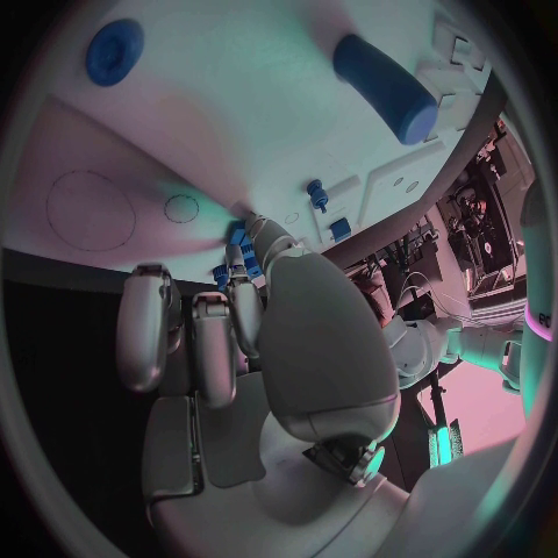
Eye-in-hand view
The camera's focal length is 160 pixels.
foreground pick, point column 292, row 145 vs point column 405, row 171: point column 292, row 145
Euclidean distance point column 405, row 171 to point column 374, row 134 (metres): 0.072
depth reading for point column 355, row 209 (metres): 0.171
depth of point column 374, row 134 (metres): 0.084
